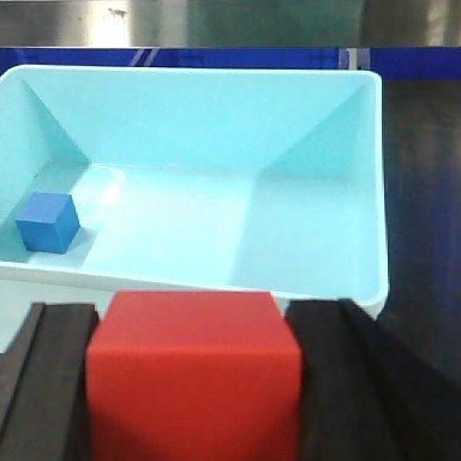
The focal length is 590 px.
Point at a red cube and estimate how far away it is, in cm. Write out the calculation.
Location: (193, 385)
Edges: (87, 388), (300, 388)
Size in pixels = 300 - 87 = 213 px
Physical size ≈ 3.3 cm
Depth = focal length · physical size / size in pixels = 590 · 3.3 / 213 = 9.1 cm
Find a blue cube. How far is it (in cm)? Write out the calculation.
Location: (48, 223)
Edges: (16, 223), (79, 223)
Size in pixels = 79 - 16 = 63 px
Physical size ≈ 5.3 cm
Depth = focal length · physical size / size in pixels = 590 · 5.3 / 63 = 49.6 cm
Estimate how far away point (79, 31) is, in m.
0.675
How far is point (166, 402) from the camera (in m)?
0.093
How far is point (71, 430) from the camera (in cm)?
7.9
